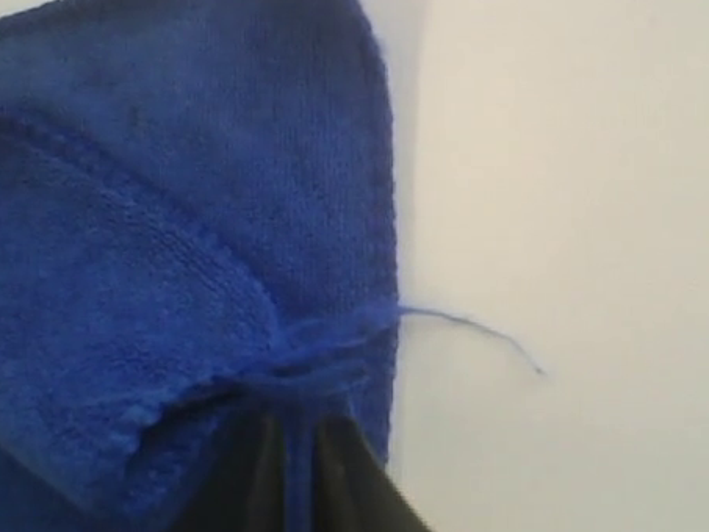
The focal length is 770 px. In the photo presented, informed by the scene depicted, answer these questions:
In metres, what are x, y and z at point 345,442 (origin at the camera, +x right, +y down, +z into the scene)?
(-0.001, 0.024, 0.105)

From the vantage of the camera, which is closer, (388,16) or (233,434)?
(233,434)

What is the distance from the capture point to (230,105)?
148 millimetres

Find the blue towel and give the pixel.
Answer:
[30, 290]

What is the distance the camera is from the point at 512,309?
12.7 cm

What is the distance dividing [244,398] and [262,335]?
1.1 centimetres

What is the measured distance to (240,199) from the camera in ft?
0.473

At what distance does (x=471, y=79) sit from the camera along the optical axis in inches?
5.20

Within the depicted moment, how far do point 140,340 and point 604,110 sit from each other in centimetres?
8.9

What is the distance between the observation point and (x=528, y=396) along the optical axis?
0.125 metres

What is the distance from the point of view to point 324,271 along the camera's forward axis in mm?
136

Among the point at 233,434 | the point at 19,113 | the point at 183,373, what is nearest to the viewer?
the point at 233,434

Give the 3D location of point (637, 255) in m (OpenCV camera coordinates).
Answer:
(0.042, -0.002, 0.120)

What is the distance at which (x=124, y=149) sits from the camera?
15.6 cm

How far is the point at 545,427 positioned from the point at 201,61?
94 mm

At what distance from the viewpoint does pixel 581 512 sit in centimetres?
12.1

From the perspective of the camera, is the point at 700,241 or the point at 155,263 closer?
the point at 700,241

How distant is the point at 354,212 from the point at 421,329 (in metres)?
0.024

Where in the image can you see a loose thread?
[423,312]
